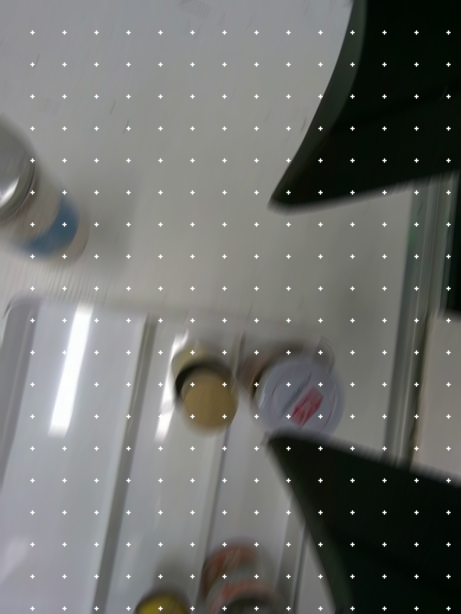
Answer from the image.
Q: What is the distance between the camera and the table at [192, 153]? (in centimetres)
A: 35.8
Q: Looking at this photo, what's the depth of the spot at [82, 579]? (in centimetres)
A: 31.6
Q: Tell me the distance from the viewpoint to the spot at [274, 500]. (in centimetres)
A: 34.7
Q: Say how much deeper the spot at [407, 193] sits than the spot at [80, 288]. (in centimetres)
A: 6.3
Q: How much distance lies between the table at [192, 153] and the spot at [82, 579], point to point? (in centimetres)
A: 39.2
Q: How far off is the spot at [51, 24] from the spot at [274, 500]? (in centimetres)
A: 48.4
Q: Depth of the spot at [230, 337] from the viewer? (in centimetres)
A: 34.8
